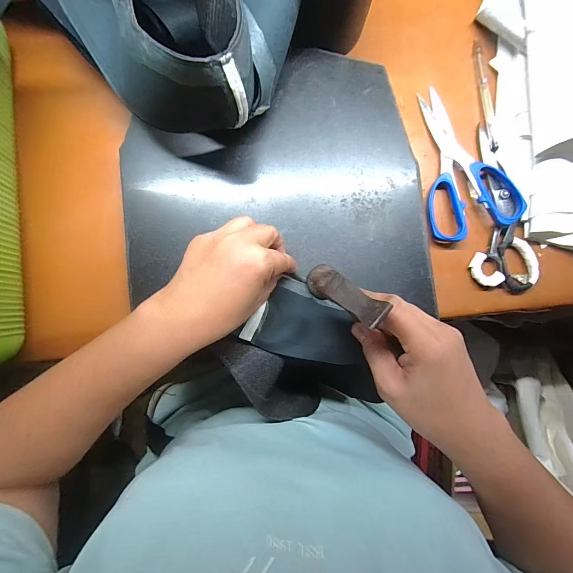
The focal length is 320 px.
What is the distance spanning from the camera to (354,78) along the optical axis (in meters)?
0.349

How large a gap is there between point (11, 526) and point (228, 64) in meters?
0.350

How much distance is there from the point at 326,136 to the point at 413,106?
0.116 m

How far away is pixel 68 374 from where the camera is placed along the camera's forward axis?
0.242 meters

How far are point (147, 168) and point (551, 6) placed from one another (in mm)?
436

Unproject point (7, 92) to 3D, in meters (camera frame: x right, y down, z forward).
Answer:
(-0.283, -0.197, 0.324)

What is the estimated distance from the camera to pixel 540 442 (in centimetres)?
62.3

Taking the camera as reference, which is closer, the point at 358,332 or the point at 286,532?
the point at 286,532

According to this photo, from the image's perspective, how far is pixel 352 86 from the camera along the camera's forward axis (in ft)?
1.143

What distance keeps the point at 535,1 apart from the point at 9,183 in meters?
0.559

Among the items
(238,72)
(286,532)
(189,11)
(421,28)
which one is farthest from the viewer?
(421,28)

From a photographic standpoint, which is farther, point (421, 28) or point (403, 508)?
point (421, 28)

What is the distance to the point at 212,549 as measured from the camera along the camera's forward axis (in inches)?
7.70

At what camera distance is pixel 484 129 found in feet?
1.205

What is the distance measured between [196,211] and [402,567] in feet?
1.088

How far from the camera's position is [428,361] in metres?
0.223

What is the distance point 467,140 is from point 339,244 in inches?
8.04

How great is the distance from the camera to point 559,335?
2.234 feet

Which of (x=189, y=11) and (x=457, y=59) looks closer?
(x=189, y=11)

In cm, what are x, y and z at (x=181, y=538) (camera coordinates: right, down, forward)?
(-6.6, 15.8, 20.0)

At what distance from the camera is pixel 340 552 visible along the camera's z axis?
8.00 inches

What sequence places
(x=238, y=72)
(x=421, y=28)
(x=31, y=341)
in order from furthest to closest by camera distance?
(x=421, y=28)
(x=31, y=341)
(x=238, y=72)

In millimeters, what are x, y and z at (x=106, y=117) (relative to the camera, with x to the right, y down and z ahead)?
(-205, -193, 364)
